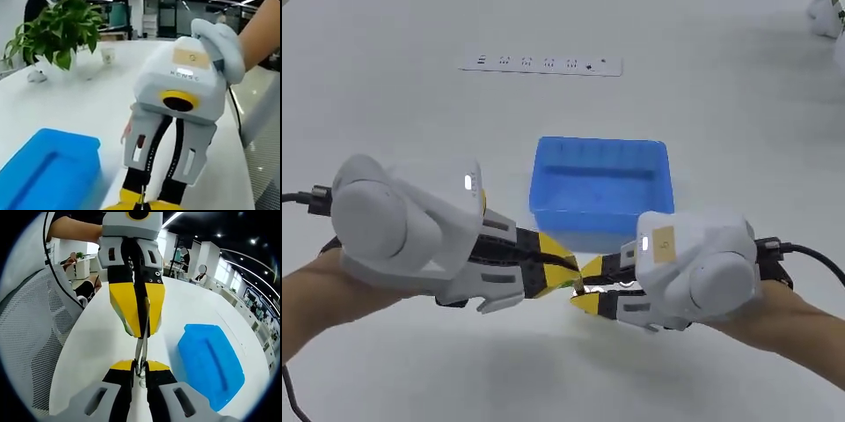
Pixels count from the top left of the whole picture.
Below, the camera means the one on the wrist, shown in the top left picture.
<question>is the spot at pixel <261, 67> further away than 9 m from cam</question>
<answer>No</answer>
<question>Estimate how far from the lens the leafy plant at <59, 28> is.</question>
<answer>0.464 m</answer>
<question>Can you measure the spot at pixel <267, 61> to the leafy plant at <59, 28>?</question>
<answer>5.521 m</answer>
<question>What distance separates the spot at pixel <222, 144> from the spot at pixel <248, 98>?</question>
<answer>2.558 m</answer>
